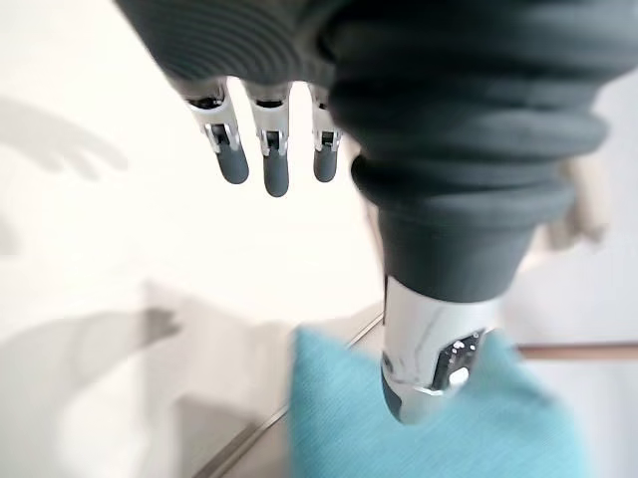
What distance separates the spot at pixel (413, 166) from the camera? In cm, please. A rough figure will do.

6 cm.

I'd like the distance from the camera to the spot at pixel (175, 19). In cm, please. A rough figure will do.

7 cm.

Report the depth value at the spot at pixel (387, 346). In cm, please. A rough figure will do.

10 cm.

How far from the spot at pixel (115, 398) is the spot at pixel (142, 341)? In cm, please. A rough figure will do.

4 cm.

